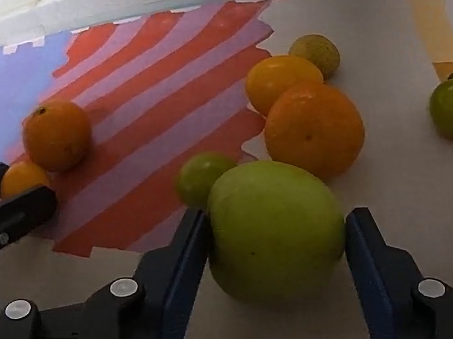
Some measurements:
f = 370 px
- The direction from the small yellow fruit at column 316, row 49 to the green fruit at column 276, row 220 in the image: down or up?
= down
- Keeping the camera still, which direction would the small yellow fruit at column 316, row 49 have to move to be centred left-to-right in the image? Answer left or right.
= left
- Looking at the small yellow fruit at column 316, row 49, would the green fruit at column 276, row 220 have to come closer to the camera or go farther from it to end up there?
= farther
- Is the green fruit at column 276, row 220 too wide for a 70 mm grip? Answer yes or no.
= No
